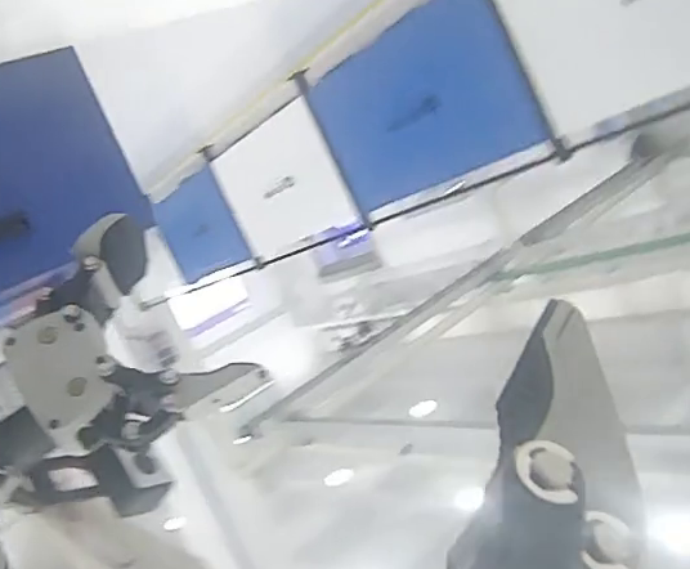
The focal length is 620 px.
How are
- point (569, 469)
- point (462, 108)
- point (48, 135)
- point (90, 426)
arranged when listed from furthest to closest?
point (462, 108), point (48, 135), point (90, 426), point (569, 469)

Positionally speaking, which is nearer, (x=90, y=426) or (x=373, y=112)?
(x=90, y=426)

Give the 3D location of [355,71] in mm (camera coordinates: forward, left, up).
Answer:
(3763, -65, 1281)

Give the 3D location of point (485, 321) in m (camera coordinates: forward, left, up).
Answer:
(6.931, -1.466, -0.386)

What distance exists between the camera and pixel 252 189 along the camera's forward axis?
4658 mm

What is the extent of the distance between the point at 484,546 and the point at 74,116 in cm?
60.3

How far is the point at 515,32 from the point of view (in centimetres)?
306.9

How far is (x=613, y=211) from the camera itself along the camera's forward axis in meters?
6.33

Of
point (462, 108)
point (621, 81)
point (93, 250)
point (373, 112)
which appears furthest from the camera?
point (373, 112)

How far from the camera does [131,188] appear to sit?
633mm

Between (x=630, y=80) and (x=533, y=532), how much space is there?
3.09 meters

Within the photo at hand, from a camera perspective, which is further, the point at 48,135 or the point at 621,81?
the point at 621,81

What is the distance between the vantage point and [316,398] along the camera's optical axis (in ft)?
22.94

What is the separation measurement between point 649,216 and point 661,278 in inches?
22.73

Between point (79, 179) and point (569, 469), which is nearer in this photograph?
point (569, 469)

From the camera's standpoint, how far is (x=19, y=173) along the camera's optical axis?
534 mm

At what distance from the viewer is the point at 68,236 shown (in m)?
0.58

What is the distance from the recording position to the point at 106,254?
34.7 cm

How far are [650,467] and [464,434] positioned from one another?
4.631 ft

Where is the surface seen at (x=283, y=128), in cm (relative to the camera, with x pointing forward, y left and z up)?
(426.3, 41.8, 108.3)

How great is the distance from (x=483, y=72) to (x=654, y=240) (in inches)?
137.84

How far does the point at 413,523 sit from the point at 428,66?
4169 mm

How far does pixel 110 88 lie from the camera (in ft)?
8.92
